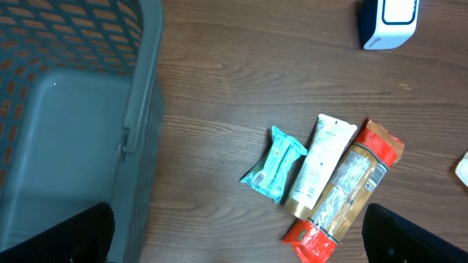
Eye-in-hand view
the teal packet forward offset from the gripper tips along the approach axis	11 inches
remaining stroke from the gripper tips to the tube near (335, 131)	14 inches
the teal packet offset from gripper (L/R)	2 inches to the right
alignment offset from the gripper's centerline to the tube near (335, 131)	8 inches to the right, 5 inches down
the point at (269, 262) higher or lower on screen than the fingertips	lower
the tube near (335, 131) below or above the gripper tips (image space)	above
